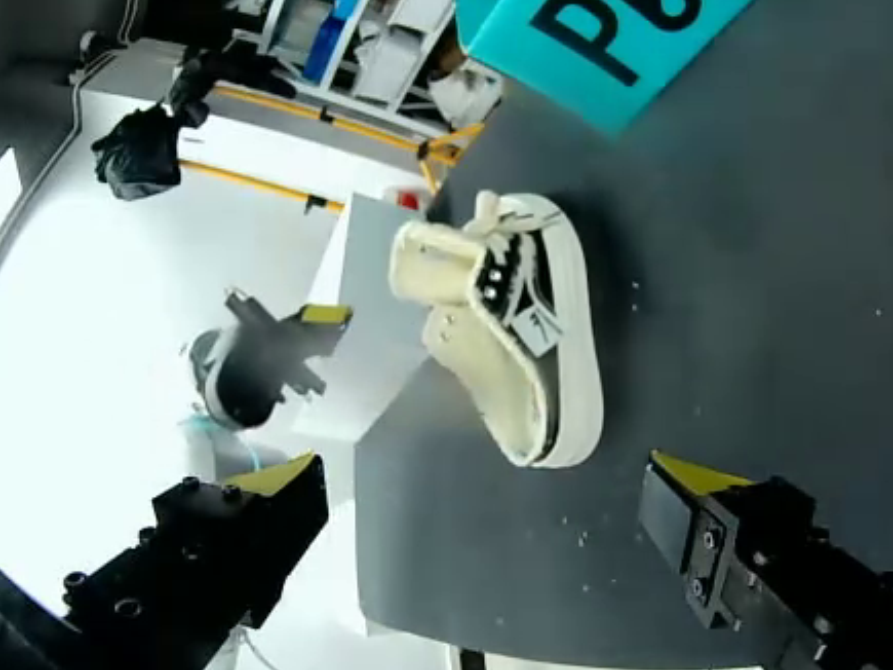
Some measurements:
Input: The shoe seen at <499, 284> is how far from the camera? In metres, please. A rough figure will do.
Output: 0.31 metres
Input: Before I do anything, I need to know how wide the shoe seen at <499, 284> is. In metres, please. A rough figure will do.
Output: 0.13 metres
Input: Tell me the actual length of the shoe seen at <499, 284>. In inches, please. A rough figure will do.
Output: 7 inches
